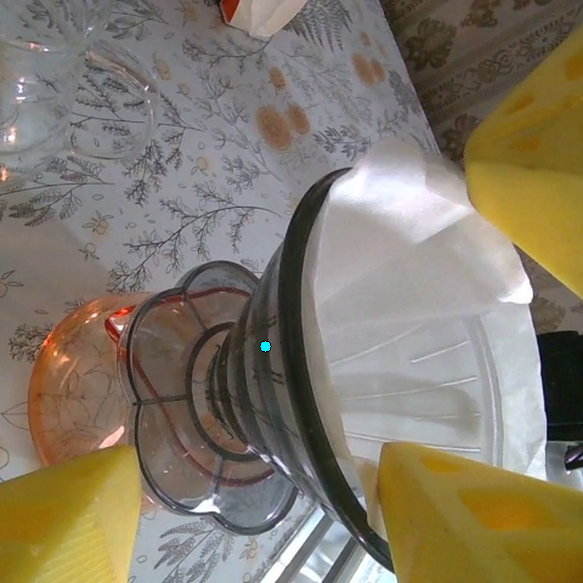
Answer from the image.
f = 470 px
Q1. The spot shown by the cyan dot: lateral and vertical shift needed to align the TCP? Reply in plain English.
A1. Needs 0.001 m right and 0.018 m up to point at the spot shown by the cyan dot.

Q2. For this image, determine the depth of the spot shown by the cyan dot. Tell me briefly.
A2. Looks like 0.100 m.

